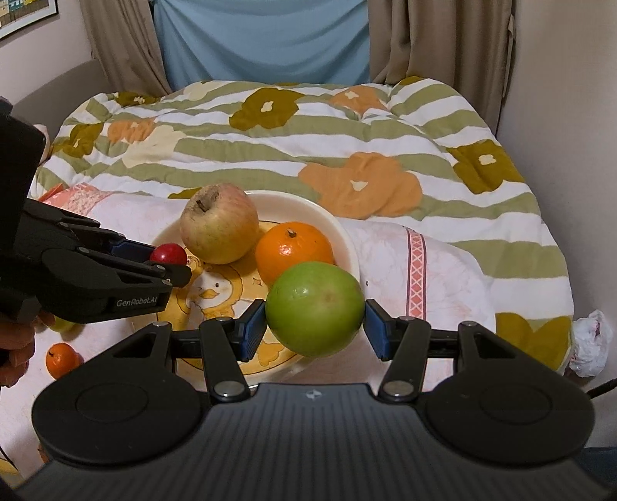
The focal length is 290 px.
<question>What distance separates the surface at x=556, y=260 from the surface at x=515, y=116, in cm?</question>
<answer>Estimated: 82.0 centimeters.</answer>
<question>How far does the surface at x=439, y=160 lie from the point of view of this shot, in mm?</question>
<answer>642 millimeters or so.</answer>
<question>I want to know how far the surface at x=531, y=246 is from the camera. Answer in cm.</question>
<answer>Somewhere near 42.7 centimeters.</answer>
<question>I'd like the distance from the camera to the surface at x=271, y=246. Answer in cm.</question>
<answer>About 21.9 centimeters.</answer>
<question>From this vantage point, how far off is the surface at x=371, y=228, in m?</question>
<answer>The camera is 0.297 meters from the surface at x=371, y=228.</answer>
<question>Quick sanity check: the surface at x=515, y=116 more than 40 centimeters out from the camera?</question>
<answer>yes</answer>
